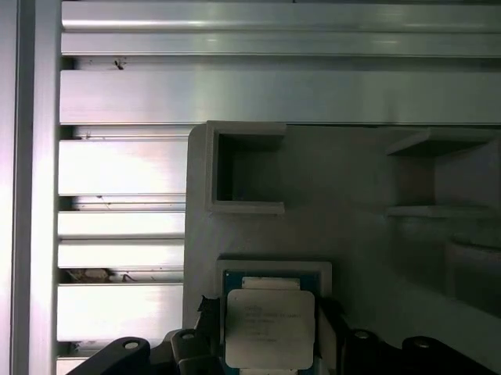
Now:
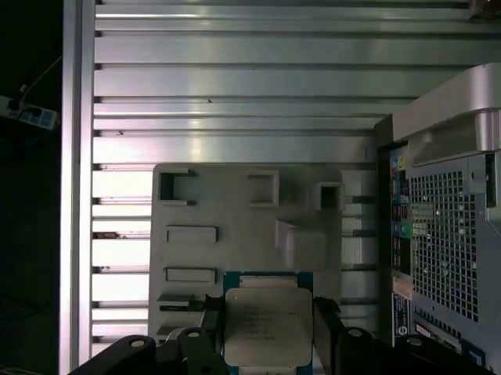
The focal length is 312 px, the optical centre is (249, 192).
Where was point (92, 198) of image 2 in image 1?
[59, 198]
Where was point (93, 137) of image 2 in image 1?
[61, 71]
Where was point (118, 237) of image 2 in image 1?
[113, 276]
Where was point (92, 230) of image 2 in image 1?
[58, 265]
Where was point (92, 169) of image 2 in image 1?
[59, 138]
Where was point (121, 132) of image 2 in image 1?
[121, 62]
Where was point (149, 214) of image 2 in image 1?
[176, 231]
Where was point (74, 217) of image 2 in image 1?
[20, 237]
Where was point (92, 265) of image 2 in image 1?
[57, 338]
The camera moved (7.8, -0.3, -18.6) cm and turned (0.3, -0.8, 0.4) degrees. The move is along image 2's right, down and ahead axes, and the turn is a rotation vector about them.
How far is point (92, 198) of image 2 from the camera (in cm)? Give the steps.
In image 1: (59, 198)
Lens distortion: small
Corrected for the turn = (59, 198) rotated by (-0.3, 0.8, -0.4) degrees = (65, 201)
Disparity in x = 65 - 92 = -27 px
Pixels from centre = 65 - 249 = -184 px
Depth = (focal length * move right - pixels from centre * move ahead) / disparity = (312 * 7.8 - (-184) * (-18.6)) / (-27) = (2433.6 - 3422.4) / (-27) = -988.8 / (-27) = 36.6 cm
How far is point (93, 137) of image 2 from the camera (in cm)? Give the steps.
In image 1: (61, 71)
Lens distortion: small
Corrected for the turn = (61, 71) rotated by (-0.3, 0.8, -0.4) degrees = (66, 75)
Disparity in y = 75 - 137 = -62 px
Pixels from centre = 75 - 192 = -117 px
Depth = (focal length * move down - pixels from centre * move ahead) / disparity = (312 * (-0.3) - (-117) * (-18.6)) / (-62) = (-93.6 - 2176.2) / (-62) = -2269.8 / (-62) = 36.6 cm
